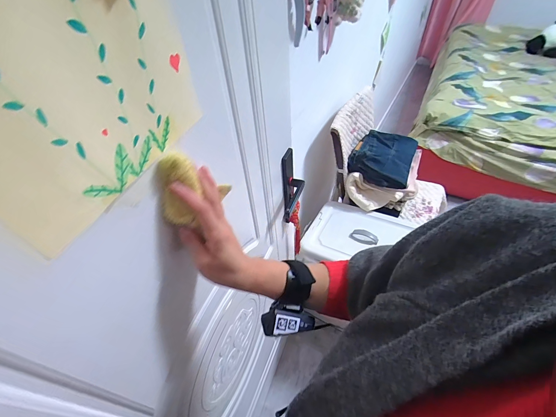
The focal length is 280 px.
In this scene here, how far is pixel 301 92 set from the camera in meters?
1.330

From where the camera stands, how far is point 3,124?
156mm

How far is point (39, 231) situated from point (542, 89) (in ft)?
8.116

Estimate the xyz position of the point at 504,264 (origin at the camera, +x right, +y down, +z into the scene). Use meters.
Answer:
(0.166, 0.041, 0.205)

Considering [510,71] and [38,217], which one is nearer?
[38,217]

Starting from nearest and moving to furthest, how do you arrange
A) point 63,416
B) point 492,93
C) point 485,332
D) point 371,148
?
point 485,332
point 63,416
point 371,148
point 492,93

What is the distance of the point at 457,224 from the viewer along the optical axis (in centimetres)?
24.9

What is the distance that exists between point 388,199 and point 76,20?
1200 mm

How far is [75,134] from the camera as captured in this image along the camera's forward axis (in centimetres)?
19.6

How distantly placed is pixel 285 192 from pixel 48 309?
0.539 m

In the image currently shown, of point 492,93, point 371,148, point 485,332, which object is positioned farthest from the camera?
point 492,93

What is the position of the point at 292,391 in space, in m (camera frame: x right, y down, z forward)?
(0.064, 0.819, 1.241)

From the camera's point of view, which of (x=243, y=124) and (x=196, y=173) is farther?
(x=243, y=124)

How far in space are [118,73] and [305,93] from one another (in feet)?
4.048

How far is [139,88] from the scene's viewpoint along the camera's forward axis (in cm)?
23.6

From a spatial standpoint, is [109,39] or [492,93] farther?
[492,93]

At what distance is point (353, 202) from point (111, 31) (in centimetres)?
116.2

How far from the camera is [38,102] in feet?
0.555

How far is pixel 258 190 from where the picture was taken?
0.559 m

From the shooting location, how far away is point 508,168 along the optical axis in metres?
1.600

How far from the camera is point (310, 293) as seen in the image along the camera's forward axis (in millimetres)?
374

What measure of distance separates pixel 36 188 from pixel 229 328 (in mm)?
507

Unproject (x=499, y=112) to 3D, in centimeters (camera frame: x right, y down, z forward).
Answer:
(124.1, -53.6, 157.0)
